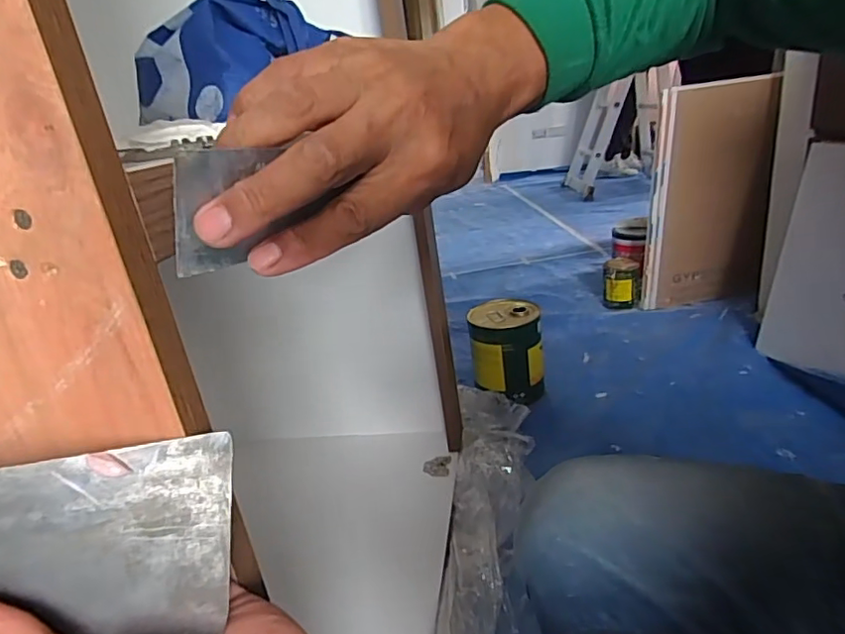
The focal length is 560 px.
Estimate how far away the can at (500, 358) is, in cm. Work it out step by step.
Edges: (518, 299), (519, 403)
True span: about 23.6 cm
Span in pixels = sqrt((519 - 518)^2 + (403 - 299)^2) = 104 px
Depth = focal length * true span / span in pixels = 560 * 23.6 / 104 = 127.1 cm
